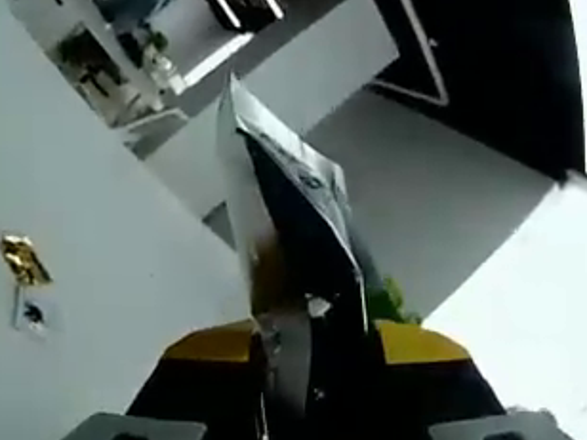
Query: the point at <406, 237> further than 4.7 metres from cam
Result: No
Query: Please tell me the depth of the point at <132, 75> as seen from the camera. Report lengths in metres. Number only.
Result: 2.401
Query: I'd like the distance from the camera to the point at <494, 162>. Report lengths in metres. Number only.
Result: 2.947
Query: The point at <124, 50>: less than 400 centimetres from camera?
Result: Yes
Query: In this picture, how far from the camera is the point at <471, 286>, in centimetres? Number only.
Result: 253.7
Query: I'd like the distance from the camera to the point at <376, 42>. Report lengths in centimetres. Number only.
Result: 306.9
